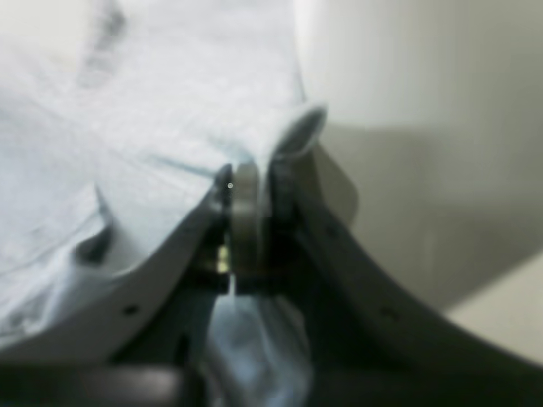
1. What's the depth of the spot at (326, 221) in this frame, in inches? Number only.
3.5
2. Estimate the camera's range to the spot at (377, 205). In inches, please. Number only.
6.6
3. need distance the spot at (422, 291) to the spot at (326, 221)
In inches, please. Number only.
4.1
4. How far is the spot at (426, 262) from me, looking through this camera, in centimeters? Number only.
16.2
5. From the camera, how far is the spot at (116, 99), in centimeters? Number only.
19.7
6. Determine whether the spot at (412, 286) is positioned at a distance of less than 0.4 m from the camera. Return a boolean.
true
